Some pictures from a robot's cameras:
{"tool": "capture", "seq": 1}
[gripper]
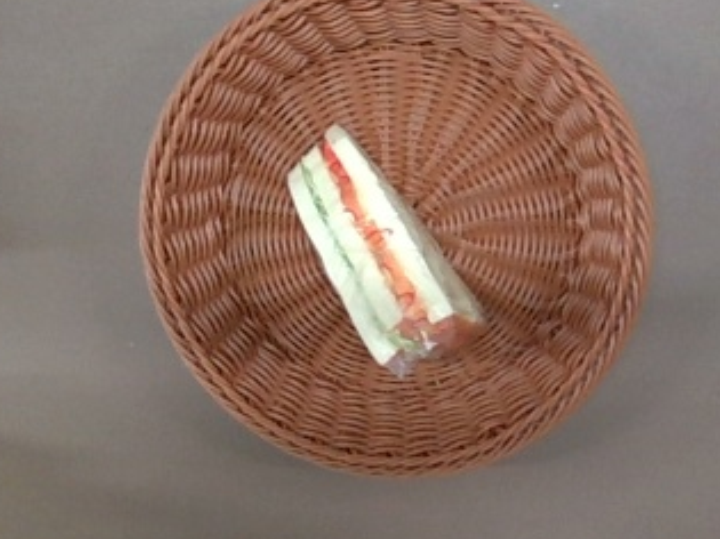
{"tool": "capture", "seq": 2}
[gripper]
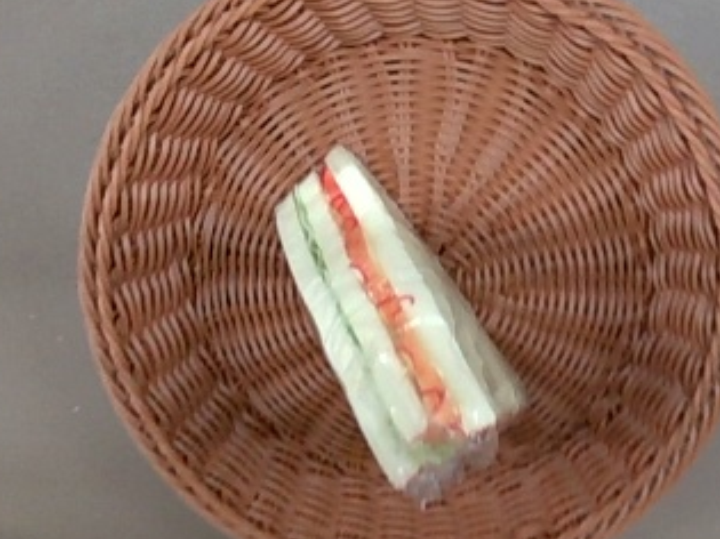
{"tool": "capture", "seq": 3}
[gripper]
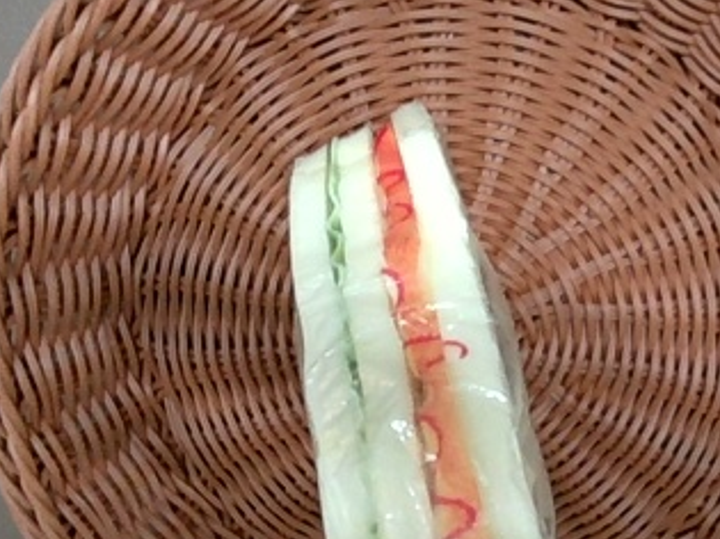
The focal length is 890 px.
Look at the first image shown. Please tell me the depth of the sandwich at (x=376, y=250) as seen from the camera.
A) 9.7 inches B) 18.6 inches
B) 18.6 inches
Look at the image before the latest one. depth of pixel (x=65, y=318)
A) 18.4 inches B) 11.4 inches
A) 18.4 inches
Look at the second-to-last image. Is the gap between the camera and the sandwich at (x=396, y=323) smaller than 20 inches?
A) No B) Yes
B) Yes
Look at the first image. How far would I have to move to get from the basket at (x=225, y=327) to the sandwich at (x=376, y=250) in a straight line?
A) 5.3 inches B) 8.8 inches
A) 5.3 inches
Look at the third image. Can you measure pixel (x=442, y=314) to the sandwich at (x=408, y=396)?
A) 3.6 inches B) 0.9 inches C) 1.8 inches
B) 0.9 inches
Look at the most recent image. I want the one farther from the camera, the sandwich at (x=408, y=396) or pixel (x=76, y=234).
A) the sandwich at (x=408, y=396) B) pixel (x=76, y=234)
B) pixel (x=76, y=234)
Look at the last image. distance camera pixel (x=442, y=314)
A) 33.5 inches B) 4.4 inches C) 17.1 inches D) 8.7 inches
D) 8.7 inches
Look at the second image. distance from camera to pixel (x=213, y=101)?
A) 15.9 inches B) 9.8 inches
A) 15.9 inches
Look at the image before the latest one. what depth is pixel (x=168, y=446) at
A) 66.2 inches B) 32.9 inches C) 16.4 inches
C) 16.4 inches
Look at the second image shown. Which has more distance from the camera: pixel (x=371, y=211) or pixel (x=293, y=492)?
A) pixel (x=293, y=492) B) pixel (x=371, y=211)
A) pixel (x=293, y=492)
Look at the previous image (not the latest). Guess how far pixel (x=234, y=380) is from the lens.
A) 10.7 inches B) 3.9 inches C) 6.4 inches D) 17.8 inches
D) 17.8 inches
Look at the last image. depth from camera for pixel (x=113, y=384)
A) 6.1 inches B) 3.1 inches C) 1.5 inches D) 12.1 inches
D) 12.1 inches
